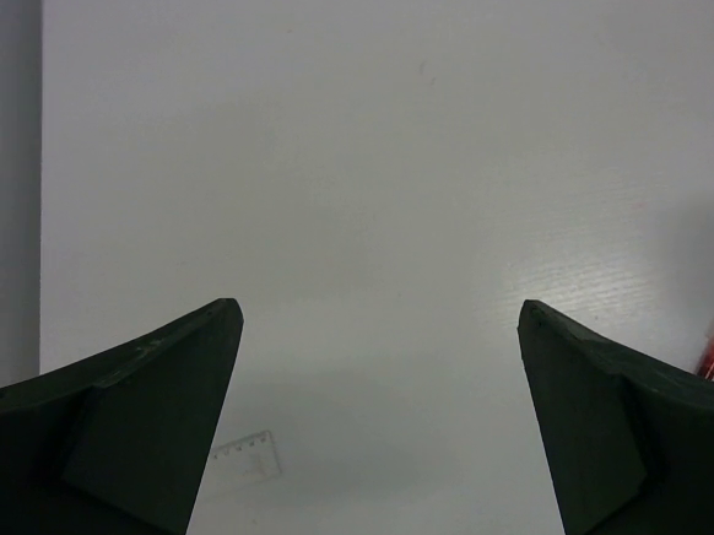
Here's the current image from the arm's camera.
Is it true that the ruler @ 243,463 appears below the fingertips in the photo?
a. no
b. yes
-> b
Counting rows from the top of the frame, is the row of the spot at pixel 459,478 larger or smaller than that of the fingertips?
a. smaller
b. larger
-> b
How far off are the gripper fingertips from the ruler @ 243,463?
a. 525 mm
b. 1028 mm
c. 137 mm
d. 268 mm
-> d
